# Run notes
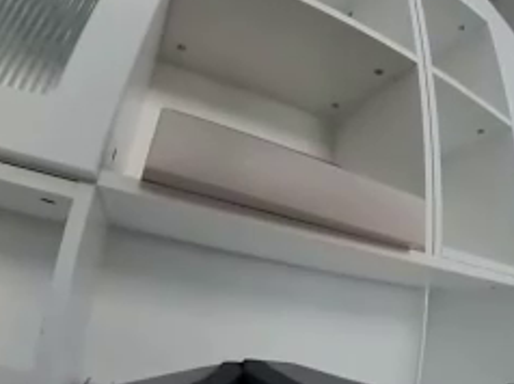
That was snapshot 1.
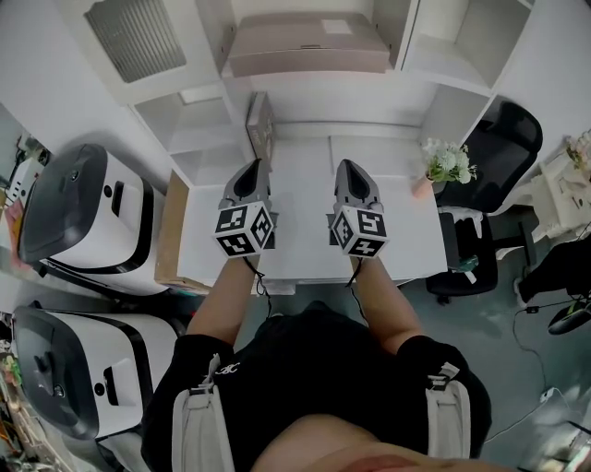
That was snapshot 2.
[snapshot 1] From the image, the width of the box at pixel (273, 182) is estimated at 6.5 centimetres.
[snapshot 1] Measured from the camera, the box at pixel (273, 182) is 29.8 centimetres away.
